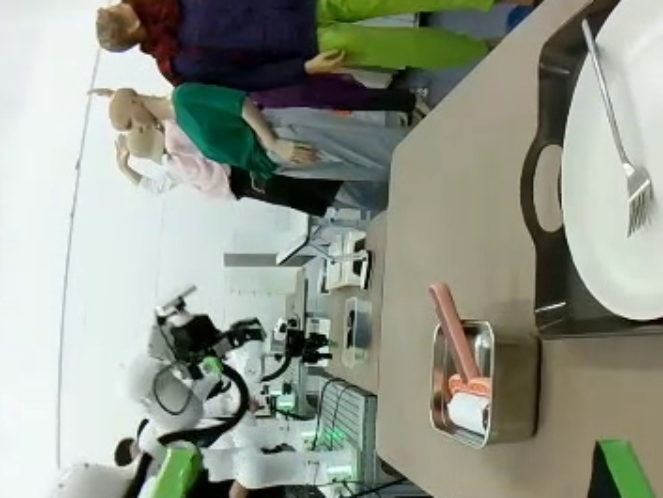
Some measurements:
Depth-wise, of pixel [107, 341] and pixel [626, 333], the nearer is pixel [626, 333].
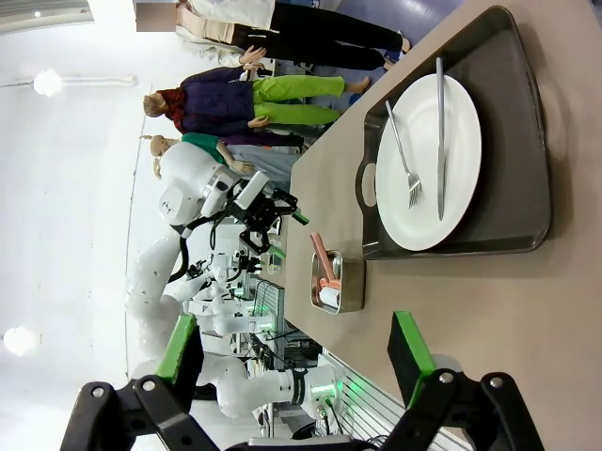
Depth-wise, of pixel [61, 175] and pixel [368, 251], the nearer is pixel [368, 251].
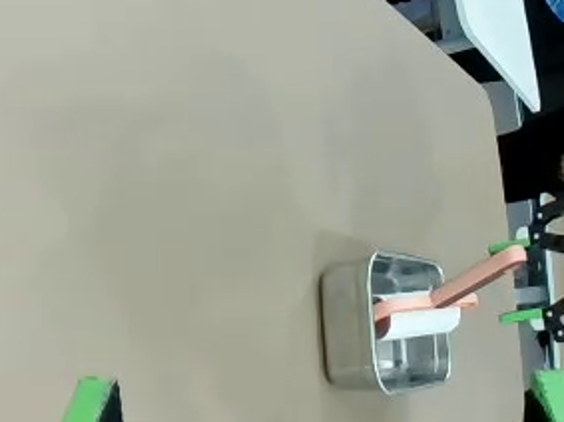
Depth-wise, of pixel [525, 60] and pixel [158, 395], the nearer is pixel [158, 395].
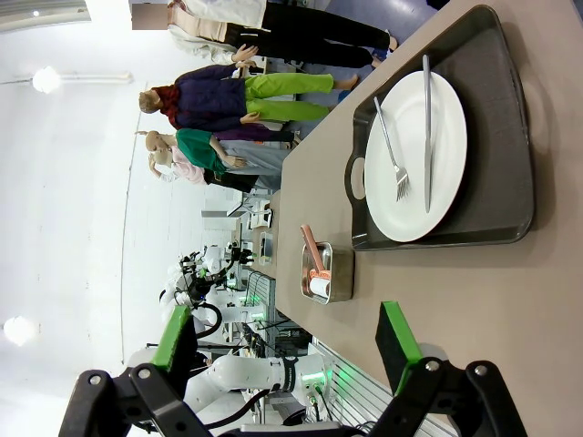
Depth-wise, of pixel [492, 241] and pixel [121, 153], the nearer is pixel [492, 241].
